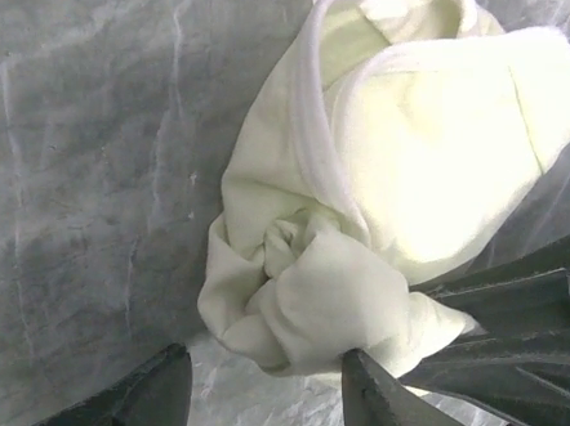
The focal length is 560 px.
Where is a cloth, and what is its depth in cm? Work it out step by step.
Pixel: (418, 111)
Endpoints: (276, 375), (477, 7)
Apparent size = √((477 − 276)² + (375 − 7)²) = 419 px
True size ≈ 9.9 cm
Distance = focal length × true size ÷ apparent size = 560 × 9.9 ÷ 419 = 13.2 cm
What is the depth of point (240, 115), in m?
0.126
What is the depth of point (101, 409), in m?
0.096
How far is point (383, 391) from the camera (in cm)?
10.6
